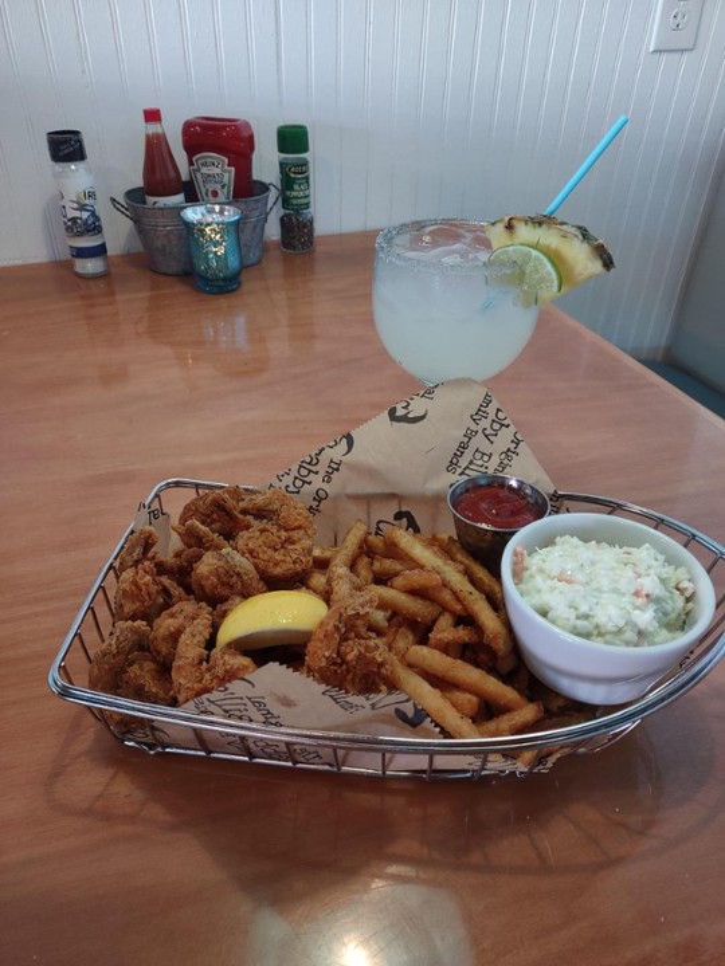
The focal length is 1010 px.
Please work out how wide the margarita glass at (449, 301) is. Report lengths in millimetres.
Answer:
118 millimetres
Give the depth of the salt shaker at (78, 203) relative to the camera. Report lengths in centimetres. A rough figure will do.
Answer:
90 centimetres
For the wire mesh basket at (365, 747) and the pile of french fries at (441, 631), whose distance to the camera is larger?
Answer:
the pile of french fries
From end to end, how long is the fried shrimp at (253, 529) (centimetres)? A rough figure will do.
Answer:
7 centimetres
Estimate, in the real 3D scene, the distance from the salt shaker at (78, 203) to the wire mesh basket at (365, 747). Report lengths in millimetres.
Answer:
654 millimetres
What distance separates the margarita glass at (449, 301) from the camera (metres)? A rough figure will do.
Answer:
0.63 metres
